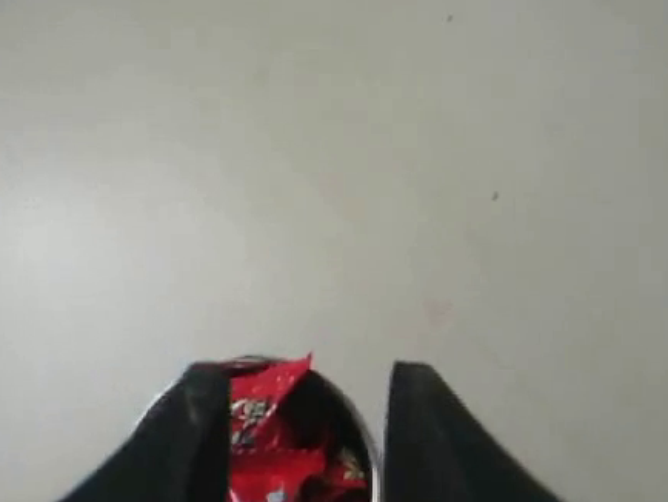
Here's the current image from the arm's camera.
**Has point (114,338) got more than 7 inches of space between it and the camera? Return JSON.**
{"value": true}

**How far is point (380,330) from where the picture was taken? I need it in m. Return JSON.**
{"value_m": 0.271}

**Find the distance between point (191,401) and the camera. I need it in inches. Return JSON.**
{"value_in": 4.0}

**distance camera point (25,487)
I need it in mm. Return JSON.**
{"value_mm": 255}

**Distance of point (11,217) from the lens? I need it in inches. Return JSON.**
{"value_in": 12.0}

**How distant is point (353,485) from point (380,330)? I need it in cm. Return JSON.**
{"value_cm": 9.4}

